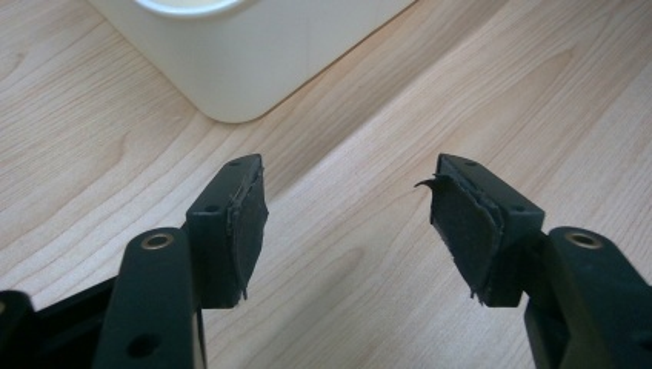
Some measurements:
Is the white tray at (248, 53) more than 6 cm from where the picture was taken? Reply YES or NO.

YES

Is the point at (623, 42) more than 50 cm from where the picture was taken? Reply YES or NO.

NO

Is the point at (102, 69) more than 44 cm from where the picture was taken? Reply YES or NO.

NO

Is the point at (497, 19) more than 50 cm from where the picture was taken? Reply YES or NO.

NO

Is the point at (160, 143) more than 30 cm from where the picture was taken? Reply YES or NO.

NO

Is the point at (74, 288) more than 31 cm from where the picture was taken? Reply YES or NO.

NO

